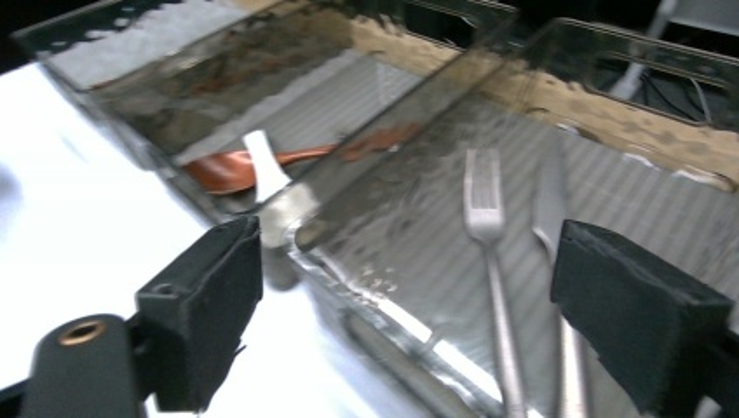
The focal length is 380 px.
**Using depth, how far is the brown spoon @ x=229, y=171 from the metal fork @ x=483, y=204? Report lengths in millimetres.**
183 mm.

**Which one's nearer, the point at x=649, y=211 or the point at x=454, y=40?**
The point at x=649, y=211.

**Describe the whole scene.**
Clear plastic bins stand next to a bright white surface, with two black gripper fingers in the foreground. The nearer bin holds a metal fork and a knife lying side by side. Further left, a copper-brown spoon lies in another bin, near a white object at the bin's edge.

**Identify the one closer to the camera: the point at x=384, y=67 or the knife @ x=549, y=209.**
The knife @ x=549, y=209.

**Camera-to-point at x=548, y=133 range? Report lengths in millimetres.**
302 mm.

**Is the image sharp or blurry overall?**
Blurry

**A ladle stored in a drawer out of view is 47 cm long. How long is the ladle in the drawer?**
47 cm

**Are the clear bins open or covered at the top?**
Open at the top

